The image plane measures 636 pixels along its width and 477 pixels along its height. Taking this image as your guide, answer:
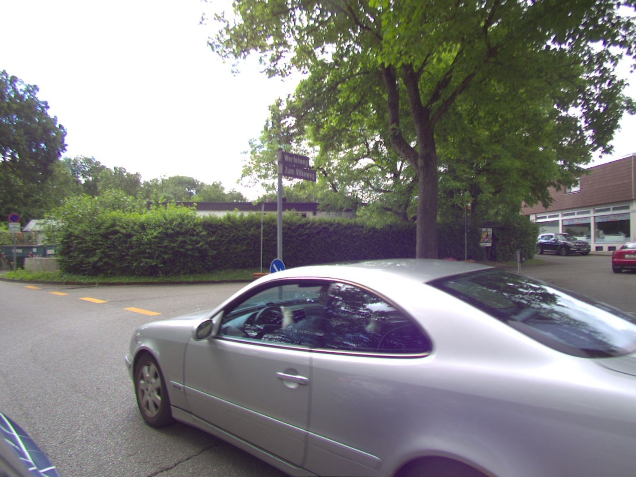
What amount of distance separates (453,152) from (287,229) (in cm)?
774

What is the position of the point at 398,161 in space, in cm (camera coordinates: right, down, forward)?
(317, -293, 1542)

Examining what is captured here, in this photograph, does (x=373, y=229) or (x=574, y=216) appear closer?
(x=373, y=229)

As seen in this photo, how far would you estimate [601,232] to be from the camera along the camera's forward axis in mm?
31889

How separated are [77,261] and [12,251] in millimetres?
10263

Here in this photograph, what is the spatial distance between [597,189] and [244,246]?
29953 millimetres

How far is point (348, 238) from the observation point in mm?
19079

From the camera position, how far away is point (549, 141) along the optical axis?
11592 millimetres

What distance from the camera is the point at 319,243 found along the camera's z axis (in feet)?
60.6

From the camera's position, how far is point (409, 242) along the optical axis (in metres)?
20.3

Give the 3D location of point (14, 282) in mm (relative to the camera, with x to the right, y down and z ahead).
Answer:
(-12792, 1794, 17141)

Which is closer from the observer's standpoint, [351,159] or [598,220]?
[351,159]

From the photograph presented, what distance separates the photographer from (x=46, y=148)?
3955cm

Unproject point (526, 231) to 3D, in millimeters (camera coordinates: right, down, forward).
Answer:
(12034, -394, 22498)

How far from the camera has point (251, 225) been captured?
17.4 metres

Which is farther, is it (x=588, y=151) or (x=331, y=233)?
(x=331, y=233)

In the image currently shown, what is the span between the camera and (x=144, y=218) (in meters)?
16.5

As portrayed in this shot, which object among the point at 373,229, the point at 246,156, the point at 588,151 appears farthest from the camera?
the point at 246,156

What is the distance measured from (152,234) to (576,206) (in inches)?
1349

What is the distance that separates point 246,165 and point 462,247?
14817 mm

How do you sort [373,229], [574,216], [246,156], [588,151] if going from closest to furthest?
[588,151]
[373,229]
[246,156]
[574,216]

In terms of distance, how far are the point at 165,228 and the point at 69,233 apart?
14.0ft

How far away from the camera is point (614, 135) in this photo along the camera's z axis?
32.1 ft
